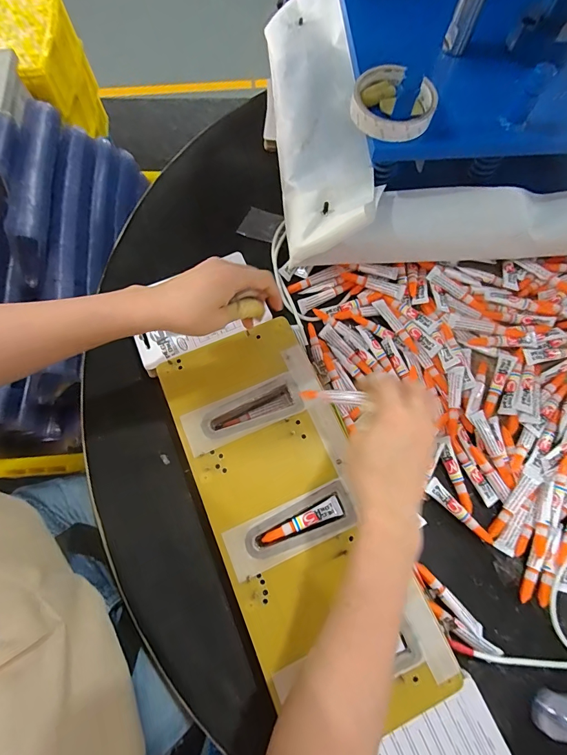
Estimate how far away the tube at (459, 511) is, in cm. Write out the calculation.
Edges: (430, 479), (491, 544)
True size ≈ 9.9 cm
Apparent size = √((491 - 430)² + (544 - 479)²) = 89 px
Focal length ≈ 370 px
Distance = focal length · true size / apparent size = 370 · 9.9 / 89 = 41.2 cm
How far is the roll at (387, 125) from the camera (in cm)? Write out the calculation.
Edges: (350, 104), (437, 104)
True size ≈ 9.2 cm
Apparent size = 437 - 350 = 87 px
Distance = focal length · true size / apparent size = 370 · 9.2 / 87 = 39.1 cm
